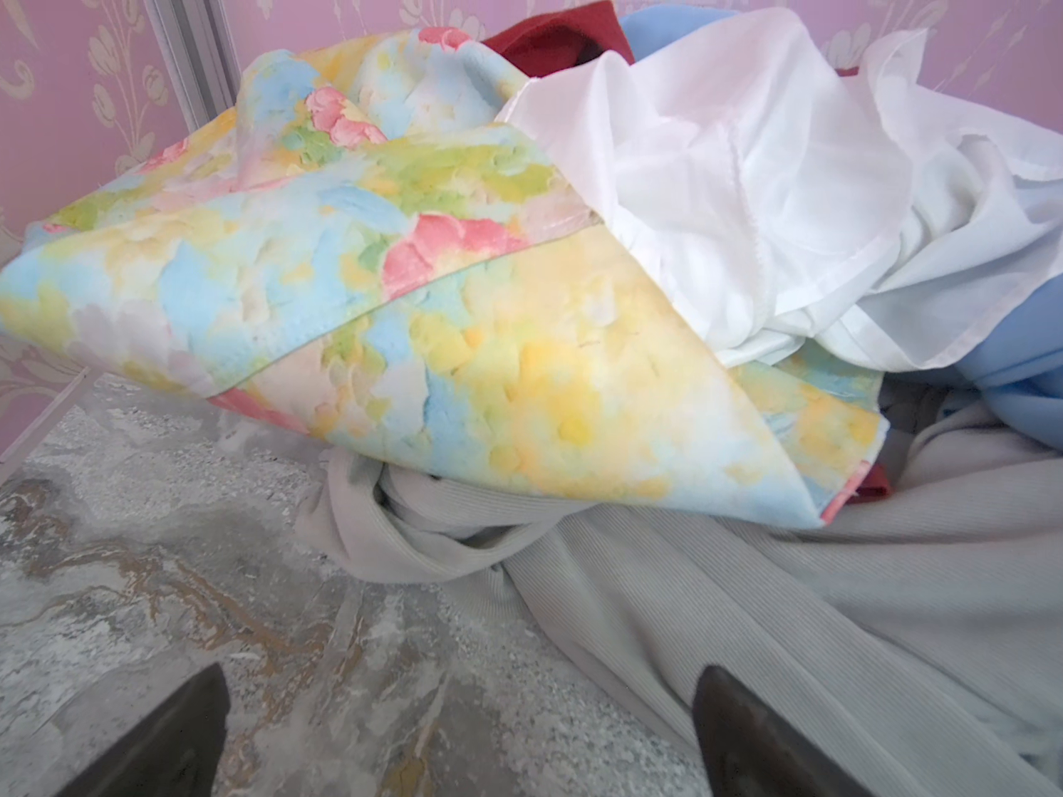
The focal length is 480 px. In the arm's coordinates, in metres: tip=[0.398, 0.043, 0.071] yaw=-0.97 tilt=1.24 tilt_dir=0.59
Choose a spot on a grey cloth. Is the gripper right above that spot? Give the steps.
Grey cloth: at (937, 630)
Going straight down, the gripper lands at: (453, 765)
Error right in the image ≈ 0.118 m
Error up in the image ≈ 0.016 m
Image right, in the arm's axes = (cos(yaw), sin(yaw)) = (cos(-0.97), sin(-0.97)) = (0.565, -0.825)
Image up, in the arm's axes = (-sin(yaw), cos(yaw)) = (0.825, 0.565)
Move = error right × image right + error up × image up = 0.118 × (0.565, -0.825) + 0.016 × (0.825, 0.565) = (0.080, -0.088) m
Goal = tip + move = (0.398, 0.043) + (0.080, -0.088) = (0.478, -0.045) m
Length of the move = √(0.080² + (-0.088)²) = 0.119 m
Lined up (within 0.02 m)? 0.119 ≥ 0.02, so no
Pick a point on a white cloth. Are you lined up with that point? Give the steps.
White cloth: at (857, 211)
Going straight down, the gripper lands at: (453, 765)
Error right in the image ≈ 0.136 m
Error up in the image ≈ 0.128 m
Image right, in the arm's axes = (cos(yaw), sin(yaw)) = (cos(-0.97), sin(-0.97)) = (0.565, -0.825)
Image up, in the arm's axes = (-sin(yaw), cos(yaw)) = (0.825, 0.565)
Move = error right × image right + error up × image up = 0.136 × (0.565, -0.825) + 0.128 × (0.825, 0.565) = (0.182, -0.040) m
Goal = tip + move = (0.398, 0.043) + (0.182, -0.040) = (0.580, 0.003) m
Length of the move = √(0.182² + (-0.040)²) = 0.186 m
Lined up (within 0.02 m)? 0.186 ≥ 0.02, so no
